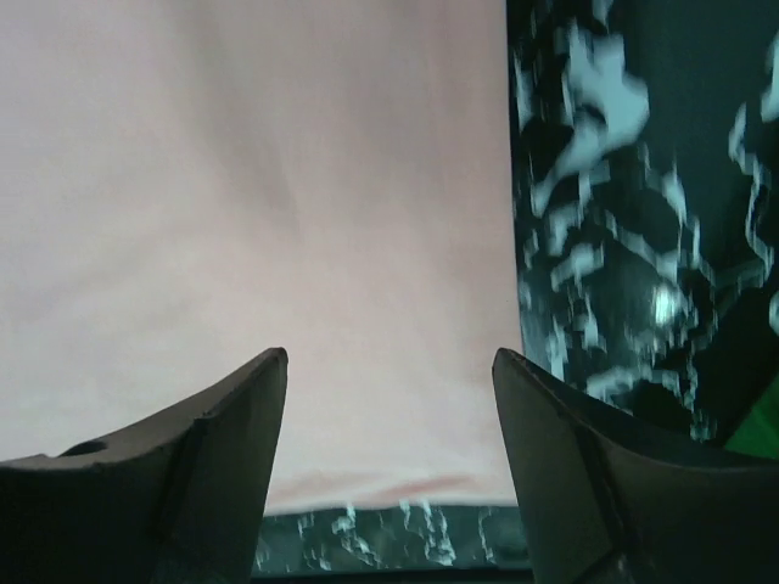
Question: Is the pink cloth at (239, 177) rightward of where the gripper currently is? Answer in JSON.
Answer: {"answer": false}

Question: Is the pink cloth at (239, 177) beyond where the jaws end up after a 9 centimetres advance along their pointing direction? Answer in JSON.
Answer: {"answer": false}

